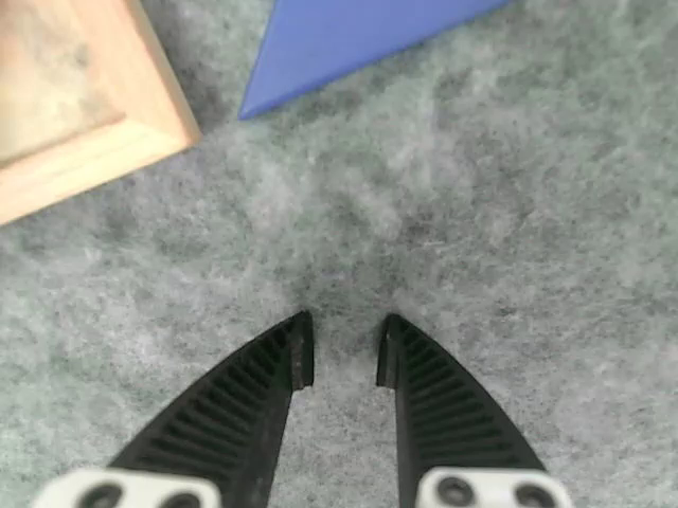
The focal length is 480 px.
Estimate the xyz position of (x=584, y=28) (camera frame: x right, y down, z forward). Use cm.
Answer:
(4.9, -4.7, 9.9)

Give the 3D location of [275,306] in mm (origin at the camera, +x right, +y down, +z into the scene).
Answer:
(-18, 13, 120)

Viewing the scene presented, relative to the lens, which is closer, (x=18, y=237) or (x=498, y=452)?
(x=498, y=452)

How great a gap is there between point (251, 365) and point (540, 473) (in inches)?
2.27

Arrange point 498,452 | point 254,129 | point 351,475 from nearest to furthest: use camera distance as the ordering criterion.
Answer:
point 498,452 → point 254,129 → point 351,475

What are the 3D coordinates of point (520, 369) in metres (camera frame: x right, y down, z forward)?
(0.045, 0.031, 0.127)

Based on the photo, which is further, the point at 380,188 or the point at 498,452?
the point at 380,188

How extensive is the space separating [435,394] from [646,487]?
0.304 feet

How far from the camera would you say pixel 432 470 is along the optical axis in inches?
3.05

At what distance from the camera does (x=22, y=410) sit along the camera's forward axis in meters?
0.129

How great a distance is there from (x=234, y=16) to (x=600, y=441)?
14.3cm

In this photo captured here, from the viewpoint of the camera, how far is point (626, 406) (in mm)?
131

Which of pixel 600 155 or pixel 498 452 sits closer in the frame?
pixel 498 452

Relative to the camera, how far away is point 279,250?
115mm

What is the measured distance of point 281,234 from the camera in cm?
11.3

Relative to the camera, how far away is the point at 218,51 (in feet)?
0.329

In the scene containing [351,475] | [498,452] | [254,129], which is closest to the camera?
[498,452]

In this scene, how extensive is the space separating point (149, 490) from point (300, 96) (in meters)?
0.078

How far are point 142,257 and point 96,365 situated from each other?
3.4 centimetres

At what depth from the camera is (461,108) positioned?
0.104 metres

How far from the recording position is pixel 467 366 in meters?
0.127

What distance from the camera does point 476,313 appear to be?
12.1cm

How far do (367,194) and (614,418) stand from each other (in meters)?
0.094
